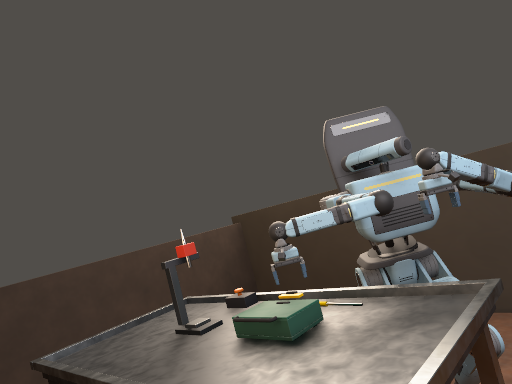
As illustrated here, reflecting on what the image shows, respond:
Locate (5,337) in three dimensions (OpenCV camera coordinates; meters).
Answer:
(-1.930, 1.121, 2.963)

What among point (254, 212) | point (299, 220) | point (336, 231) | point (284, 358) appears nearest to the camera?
point (284, 358)

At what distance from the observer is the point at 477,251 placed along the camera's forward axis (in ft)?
10.308

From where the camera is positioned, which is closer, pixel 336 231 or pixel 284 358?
pixel 284 358

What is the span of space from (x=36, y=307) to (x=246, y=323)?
2.592 metres

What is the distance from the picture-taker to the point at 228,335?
142.1cm

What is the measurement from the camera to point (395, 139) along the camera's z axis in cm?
171.1

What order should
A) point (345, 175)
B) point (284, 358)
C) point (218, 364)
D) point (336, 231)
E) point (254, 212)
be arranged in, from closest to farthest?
point (284, 358) → point (218, 364) → point (345, 175) → point (336, 231) → point (254, 212)

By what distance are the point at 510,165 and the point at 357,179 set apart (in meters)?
1.692

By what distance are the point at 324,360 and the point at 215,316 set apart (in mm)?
866

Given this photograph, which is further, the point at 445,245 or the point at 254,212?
the point at 254,212

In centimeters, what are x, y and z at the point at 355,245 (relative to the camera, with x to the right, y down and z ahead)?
(100.6, 54.1, 388.9)

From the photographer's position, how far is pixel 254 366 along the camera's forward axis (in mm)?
1069

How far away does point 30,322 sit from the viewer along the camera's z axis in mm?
3100

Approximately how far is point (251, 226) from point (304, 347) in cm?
373.8

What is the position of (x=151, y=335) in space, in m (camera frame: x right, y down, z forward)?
(-0.467, 0.641, 1.719)

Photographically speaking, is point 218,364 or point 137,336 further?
point 137,336

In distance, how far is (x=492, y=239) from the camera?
3.057 metres

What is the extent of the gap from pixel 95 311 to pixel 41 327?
44.7 cm

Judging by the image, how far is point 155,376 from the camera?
1.191 metres

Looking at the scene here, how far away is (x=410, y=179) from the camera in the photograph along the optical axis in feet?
5.909

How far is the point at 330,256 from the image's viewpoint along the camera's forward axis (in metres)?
4.109

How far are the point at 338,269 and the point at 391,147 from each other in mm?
2576
